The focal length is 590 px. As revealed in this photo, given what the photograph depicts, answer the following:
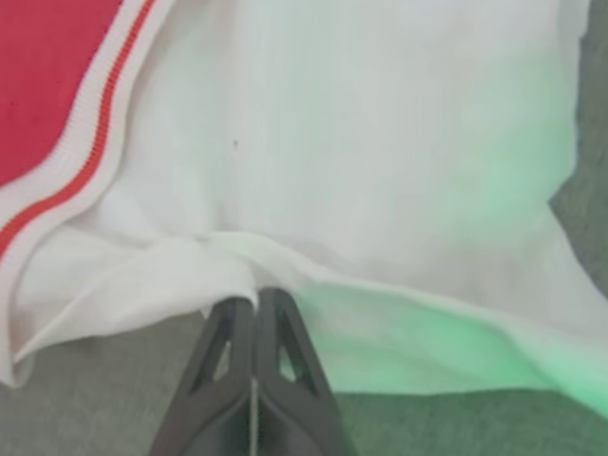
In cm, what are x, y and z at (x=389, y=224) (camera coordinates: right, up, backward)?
(1.5, 0.1, -10.9)

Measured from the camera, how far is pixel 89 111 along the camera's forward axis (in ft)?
0.393

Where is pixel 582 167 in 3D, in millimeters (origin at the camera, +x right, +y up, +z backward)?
(51, 11, -113)

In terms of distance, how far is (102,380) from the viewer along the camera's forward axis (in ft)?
0.408

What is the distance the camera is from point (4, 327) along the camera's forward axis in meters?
0.110

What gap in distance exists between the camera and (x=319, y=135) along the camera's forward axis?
112 mm

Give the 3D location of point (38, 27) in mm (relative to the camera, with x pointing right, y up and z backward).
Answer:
(-60, 46, -126)

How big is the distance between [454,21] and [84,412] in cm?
11.0

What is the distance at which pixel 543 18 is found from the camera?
10.9 cm

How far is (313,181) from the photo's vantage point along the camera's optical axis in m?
0.111

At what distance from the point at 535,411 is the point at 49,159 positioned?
10.7 centimetres

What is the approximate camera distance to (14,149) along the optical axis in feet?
0.395

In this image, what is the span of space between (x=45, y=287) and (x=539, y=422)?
0.096 meters

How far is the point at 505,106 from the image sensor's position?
4.27 inches

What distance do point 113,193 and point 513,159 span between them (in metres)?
0.077

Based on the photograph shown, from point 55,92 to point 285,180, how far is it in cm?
5.6

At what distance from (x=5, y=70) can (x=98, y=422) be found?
81 millimetres

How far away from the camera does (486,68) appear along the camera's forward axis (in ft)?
0.358
